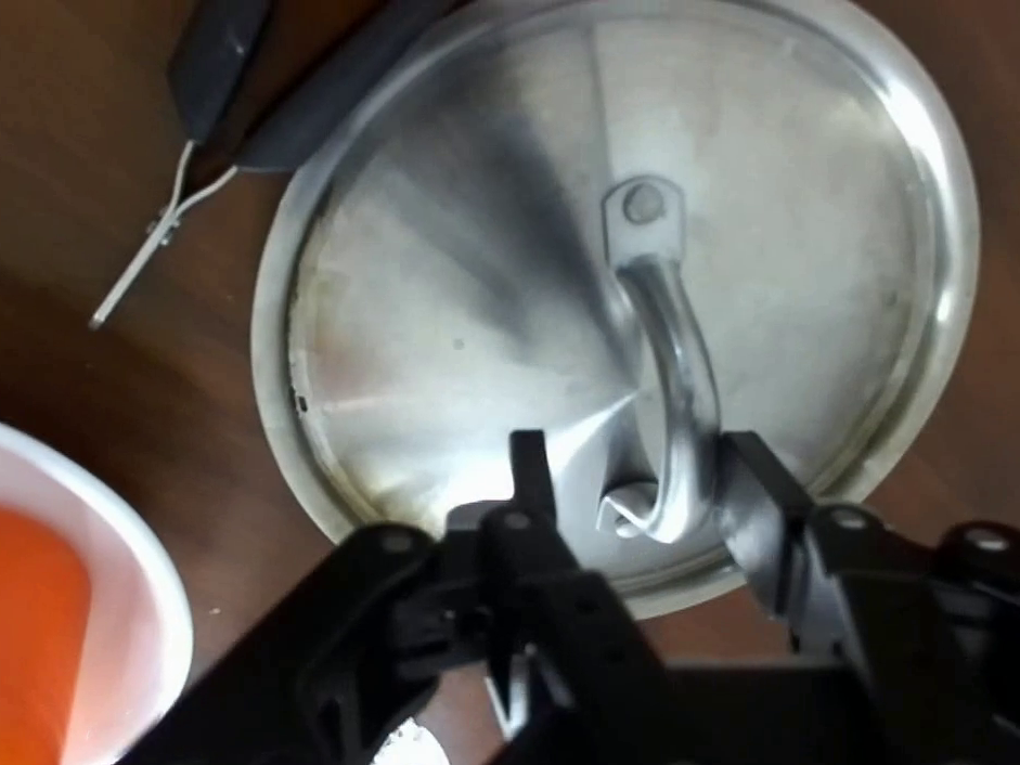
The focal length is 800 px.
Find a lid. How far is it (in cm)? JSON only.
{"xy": [446, 305], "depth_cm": 19.7}
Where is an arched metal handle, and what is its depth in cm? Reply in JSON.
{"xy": [643, 225], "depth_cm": 18.7}
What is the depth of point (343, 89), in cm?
15.9
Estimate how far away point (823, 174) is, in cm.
19.2
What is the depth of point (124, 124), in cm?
16.8
